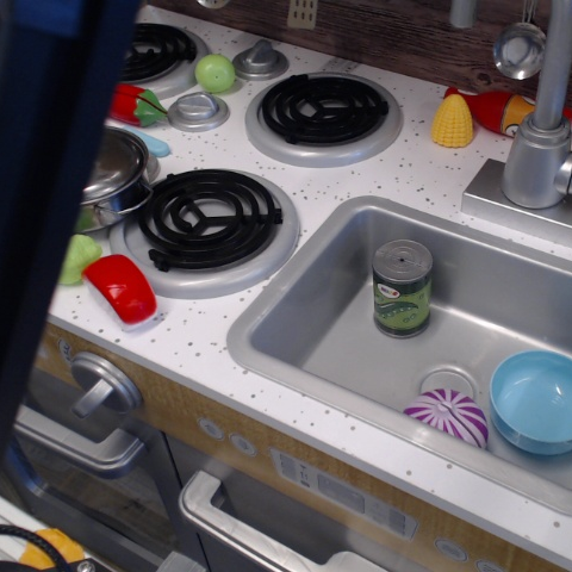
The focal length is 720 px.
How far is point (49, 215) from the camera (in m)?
0.13
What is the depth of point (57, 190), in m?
0.13
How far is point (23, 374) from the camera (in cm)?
14.8
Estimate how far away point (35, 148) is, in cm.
11.9
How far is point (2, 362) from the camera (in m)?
0.14
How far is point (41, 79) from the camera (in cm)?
11.3
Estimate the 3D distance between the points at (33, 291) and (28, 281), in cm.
0.3
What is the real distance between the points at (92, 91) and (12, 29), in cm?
1.6
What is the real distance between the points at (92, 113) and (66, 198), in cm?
1.7
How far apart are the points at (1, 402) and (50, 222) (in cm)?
4.4
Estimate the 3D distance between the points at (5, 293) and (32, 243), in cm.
1.2
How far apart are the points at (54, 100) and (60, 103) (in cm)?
0.1
